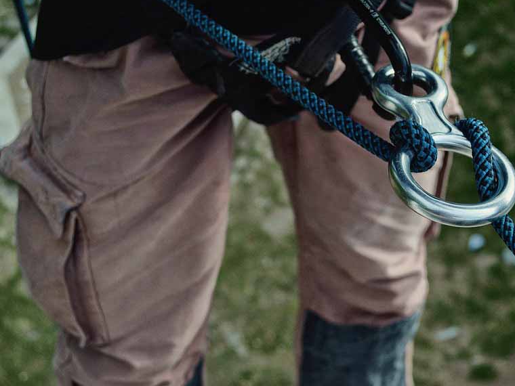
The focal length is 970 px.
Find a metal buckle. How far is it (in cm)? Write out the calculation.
Pixel: (443, 141)
Endpoints: (385, 67), (485, 224)
Apparent span = sqrt((485 - 385)**2 + (224 - 67)**2) = 186 px
Physical span ~ 11.0 cm
Depth = focal length * physical span / apparent span = 970 * 11.0 / 186 = 57.4 cm
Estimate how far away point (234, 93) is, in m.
0.733
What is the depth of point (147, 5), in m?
0.706
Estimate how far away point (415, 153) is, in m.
0.571
